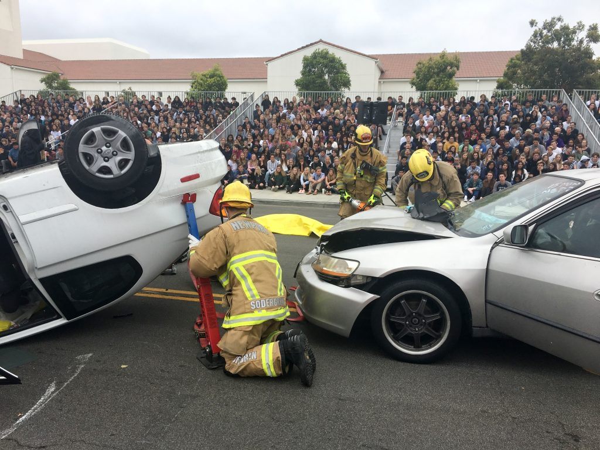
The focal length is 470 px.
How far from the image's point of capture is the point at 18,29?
5997 centimetres

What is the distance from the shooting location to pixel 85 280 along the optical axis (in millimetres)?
3914

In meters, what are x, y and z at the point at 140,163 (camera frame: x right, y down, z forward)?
(-1.28, -0.50, 3.81)

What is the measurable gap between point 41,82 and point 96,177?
51637mm

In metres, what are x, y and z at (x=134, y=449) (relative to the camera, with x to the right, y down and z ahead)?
(-0.92, 1.25, 2.63)

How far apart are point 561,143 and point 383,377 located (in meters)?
14.6

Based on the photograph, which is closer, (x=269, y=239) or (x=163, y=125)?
(x=269, y=239)

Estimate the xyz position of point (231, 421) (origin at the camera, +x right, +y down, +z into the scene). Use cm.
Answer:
(-42, 120, 288)

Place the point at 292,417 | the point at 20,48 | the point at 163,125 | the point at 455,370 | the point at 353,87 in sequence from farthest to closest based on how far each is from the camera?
the point at 20,48, the point at 353,87, the point at 163,125, the point at 455,370, the point at 292,417

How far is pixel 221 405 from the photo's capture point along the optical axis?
3061 millimetres

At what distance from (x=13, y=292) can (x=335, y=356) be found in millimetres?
2849

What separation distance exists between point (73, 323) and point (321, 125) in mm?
15566

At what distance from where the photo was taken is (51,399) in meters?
3.16

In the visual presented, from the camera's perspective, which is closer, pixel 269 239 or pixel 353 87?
pixel 269 239

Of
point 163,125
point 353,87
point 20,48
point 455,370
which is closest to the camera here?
point 455,370

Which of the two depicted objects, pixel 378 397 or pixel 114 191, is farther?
pixel 114 191

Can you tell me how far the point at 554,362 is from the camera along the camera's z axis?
3674mm

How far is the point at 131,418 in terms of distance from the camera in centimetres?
293

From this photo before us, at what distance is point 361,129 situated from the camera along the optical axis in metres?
6.05

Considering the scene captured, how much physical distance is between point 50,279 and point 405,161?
12843mm

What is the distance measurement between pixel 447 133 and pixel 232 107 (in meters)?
11.3

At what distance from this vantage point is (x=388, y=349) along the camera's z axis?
3631 mm

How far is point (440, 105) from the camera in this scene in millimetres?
19094
